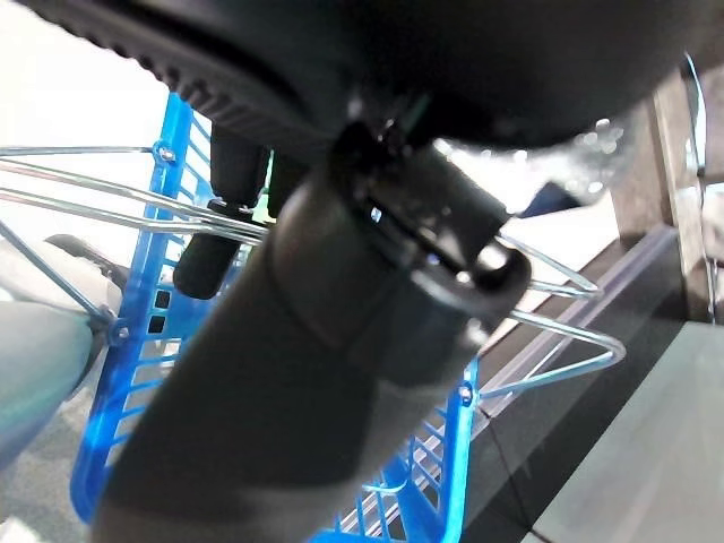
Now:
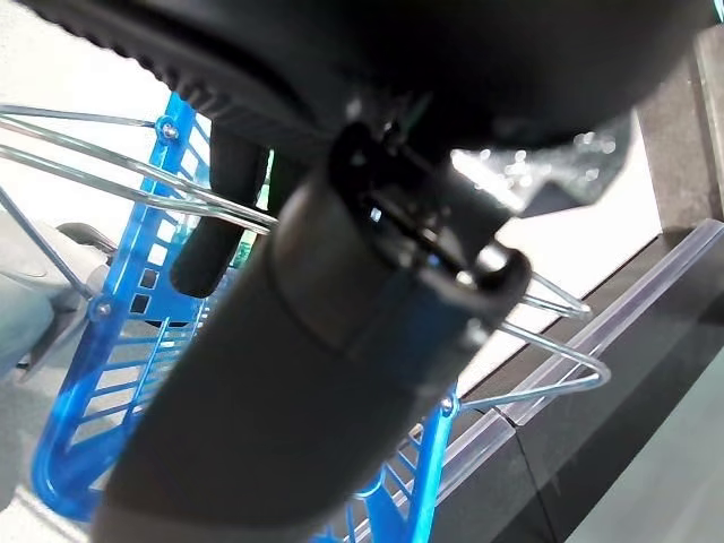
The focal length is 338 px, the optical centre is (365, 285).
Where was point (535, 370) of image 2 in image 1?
[507, 366]
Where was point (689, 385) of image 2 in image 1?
[643, 376]
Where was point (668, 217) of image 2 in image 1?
[624, 223]
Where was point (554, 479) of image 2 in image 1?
[525, 464]
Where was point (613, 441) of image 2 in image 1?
[576, 429]
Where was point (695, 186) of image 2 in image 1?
[648, 195]
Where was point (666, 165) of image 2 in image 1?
[623, 175]
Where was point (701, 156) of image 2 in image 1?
[654, 168]
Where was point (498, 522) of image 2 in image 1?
[475, 505]
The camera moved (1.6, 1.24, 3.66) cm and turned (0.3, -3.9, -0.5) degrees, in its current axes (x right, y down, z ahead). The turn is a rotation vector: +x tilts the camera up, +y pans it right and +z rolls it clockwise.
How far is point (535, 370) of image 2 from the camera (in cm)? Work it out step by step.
In image 1: (507, 366)
Lens distortion: small
With the camera's turn undone = (507, 366) rotated by (-0.3, 3.9, 0.5) degrees = (534, 372)
Parallax in y = 372 − 370 = 2 px, too small to triangulate
Depth ≈ 64.3 cm
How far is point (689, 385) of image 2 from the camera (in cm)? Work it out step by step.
In image 1: (643, 376)
Lens distortion: small
With the camera's turn undone = (643, 376) rotated by (-0.3, 3.9, 0.5) degrees = (684, 386)
Parallax in x = 684 − 689 = -5 px, too small to triangulate
Depth ≈ 78.6 cm
